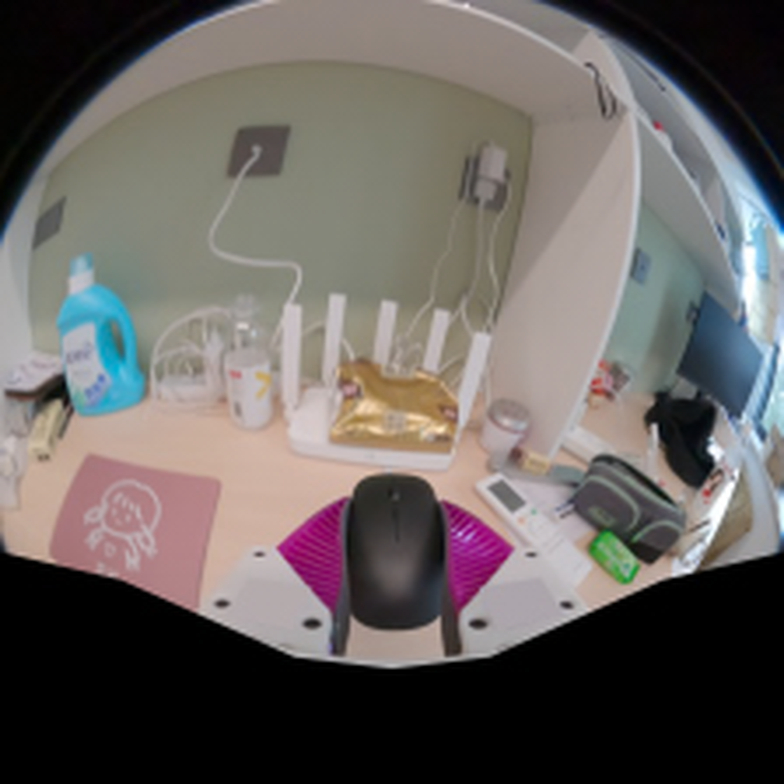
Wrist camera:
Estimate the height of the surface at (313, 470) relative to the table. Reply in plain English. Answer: It's 0.0 centimeters up.
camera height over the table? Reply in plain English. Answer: The camera is at 28.7 centimeters.
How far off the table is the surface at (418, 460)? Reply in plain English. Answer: Its height is 2.2 centimeters.
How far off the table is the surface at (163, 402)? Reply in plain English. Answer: It's 0.0 centimeters up.
